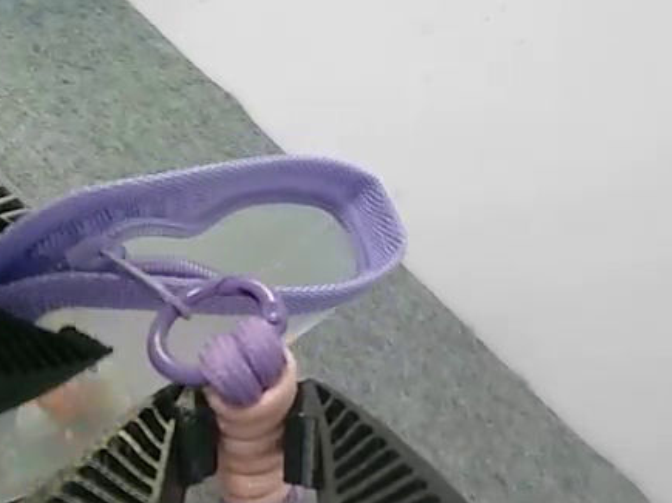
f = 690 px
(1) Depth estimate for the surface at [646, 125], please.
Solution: 42.7 cm.
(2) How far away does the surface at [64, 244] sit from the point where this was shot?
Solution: 14.7 cm.
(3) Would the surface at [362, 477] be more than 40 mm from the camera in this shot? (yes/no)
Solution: Yes.
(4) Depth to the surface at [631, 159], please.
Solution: 43.8 cm.
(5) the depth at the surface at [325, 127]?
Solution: 54.8 cm.
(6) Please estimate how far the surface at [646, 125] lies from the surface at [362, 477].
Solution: 38.9 cm.
